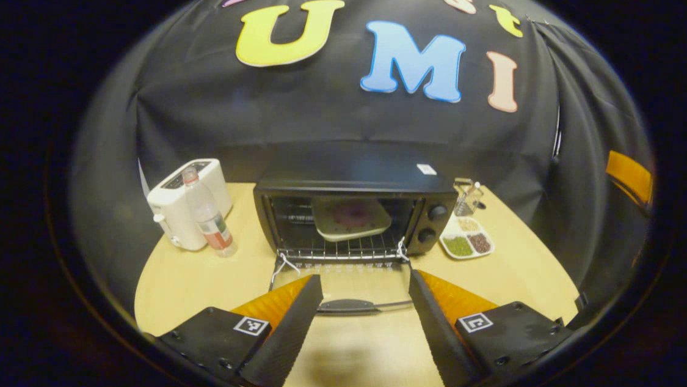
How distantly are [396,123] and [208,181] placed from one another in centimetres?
59.5

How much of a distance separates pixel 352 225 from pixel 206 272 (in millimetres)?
360

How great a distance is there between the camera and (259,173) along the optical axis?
664mm

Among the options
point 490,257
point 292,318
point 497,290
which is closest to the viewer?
point 292,318

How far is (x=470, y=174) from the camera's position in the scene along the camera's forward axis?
0.709 meters

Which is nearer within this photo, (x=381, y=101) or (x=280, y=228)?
(x=280, y=228)

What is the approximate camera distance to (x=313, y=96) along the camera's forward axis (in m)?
0.528

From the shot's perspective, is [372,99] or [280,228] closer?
[280,228]

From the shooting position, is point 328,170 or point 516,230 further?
point 516,230

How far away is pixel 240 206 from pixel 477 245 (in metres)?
0.687

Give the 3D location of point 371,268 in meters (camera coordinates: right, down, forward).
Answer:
(0.056, 0.178, 0.378)

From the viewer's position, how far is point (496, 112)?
1.760 ft

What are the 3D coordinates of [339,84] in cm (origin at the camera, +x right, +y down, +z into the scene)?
(-2.1, -37.5, 51.0)

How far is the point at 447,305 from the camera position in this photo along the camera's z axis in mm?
83

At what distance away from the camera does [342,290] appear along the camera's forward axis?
330mm

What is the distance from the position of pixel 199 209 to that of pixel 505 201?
1.179m

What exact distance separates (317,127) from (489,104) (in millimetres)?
669

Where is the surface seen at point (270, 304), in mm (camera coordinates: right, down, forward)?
(-47, 77, 96)

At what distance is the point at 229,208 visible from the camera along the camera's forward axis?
0.515 m

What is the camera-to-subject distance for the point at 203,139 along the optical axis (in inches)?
21.85

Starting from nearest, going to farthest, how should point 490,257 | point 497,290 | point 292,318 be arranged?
point 292,318, point 497,290, point 490,257

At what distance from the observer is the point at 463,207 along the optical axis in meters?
0.507

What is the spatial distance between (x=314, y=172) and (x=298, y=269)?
0.223 m
